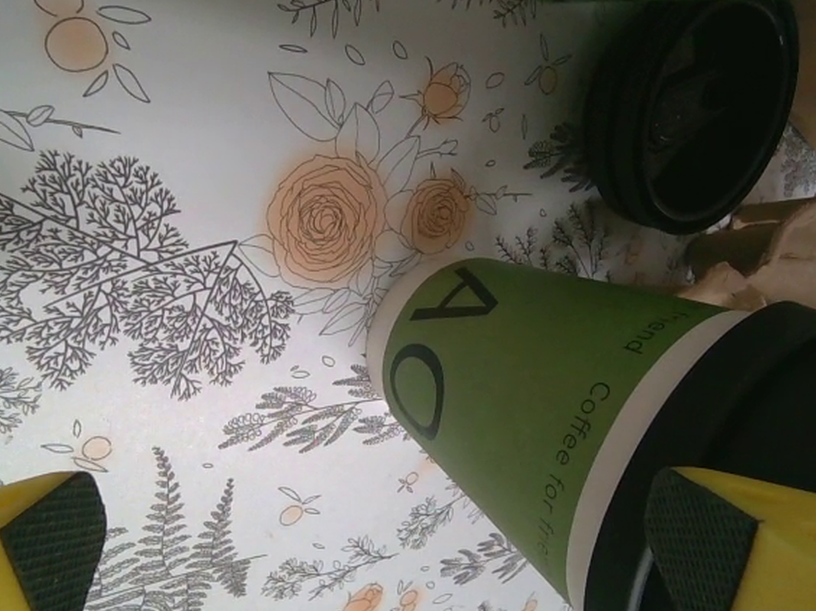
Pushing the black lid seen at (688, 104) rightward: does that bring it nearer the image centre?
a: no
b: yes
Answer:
a
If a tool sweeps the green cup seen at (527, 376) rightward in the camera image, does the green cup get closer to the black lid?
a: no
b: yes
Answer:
b
